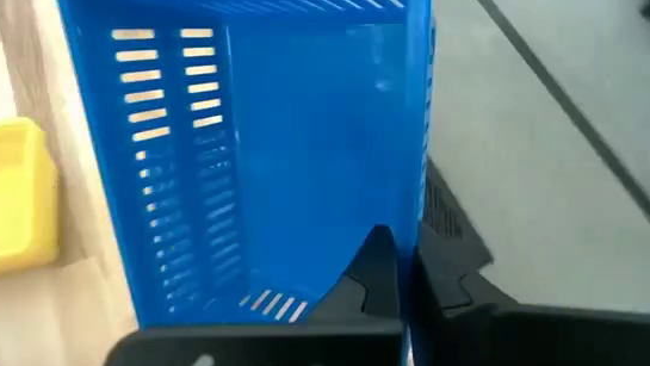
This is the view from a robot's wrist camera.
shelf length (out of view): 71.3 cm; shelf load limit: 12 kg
- What's the camera's distance to pixel (447, 23)?
- 1687 mm
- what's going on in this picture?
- a black gripper is holding the side of an empty blue plastic basket, with a yellow object off to the left on a wood-look surface.
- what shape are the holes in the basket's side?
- they're narrow, elongated slots.
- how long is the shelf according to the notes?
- 71.3 cm
- The blue basket at (418, 186) nearer to the lens than pixel (397, 107)? Answer yes or no.
- yes
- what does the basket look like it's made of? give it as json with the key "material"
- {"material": "plastic"}
